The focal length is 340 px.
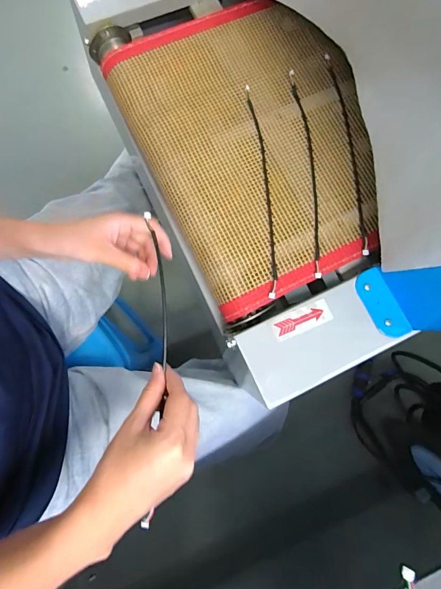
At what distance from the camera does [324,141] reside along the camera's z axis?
0.45 metres

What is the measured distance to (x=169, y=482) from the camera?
10.37 inches

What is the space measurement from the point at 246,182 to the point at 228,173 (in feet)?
0.08

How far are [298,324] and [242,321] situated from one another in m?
0.06

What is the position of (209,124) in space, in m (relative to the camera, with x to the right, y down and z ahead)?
(-0.016, -0.230, 0.426)

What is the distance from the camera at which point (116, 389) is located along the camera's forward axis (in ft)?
1.55

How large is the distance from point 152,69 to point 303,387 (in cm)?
44.0

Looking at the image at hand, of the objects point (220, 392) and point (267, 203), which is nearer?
point (267, 203)

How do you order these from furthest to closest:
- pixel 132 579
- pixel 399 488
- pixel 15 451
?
pixel 399 488 > pixel 132 579 > pixel 15 451

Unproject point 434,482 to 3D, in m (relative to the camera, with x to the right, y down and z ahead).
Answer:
(0.473, 0.408, 0.902)

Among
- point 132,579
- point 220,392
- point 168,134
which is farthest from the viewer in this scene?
point 132,579

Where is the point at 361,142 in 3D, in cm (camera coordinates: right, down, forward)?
(18.6, -20.8, 45.7)

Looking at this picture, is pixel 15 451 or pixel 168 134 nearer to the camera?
pixel 15 451

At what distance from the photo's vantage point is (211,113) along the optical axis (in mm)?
427

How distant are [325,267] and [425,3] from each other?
259 mm

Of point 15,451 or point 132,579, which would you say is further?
point 132,579

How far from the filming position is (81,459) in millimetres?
414

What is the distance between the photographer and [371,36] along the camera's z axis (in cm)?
35.4

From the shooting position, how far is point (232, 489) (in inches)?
37.95

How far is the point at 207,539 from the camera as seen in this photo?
94.9 centimetres

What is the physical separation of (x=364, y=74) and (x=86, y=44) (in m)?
0.39

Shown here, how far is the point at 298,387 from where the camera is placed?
0.40 meters

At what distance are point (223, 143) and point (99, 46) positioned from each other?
239mm
